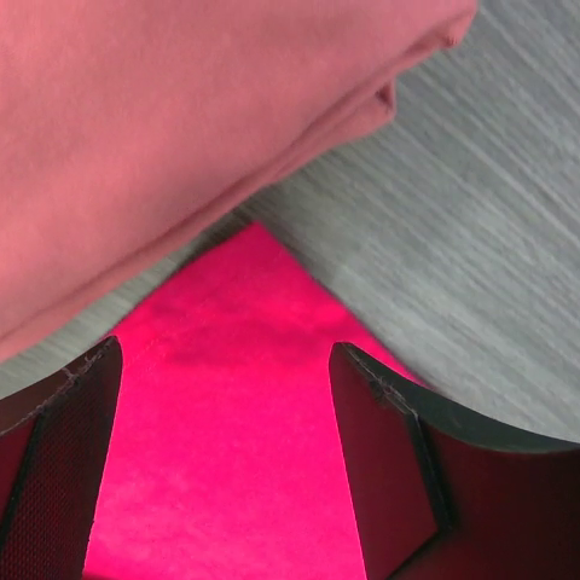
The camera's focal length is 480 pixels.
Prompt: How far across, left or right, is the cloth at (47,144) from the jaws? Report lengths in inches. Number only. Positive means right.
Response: -1.7

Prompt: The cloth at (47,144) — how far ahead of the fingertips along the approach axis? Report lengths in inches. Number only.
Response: 0.8

